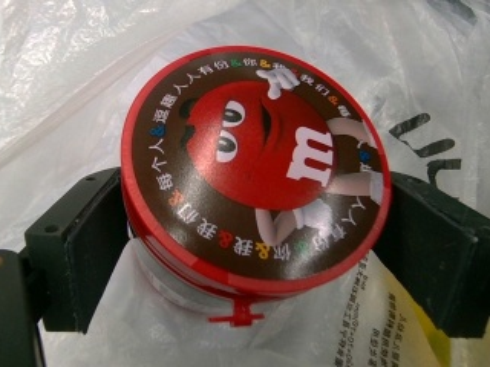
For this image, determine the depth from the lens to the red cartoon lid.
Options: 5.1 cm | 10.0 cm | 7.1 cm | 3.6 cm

7.1 cm

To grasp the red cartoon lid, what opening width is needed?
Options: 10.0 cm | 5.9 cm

5.9 cm

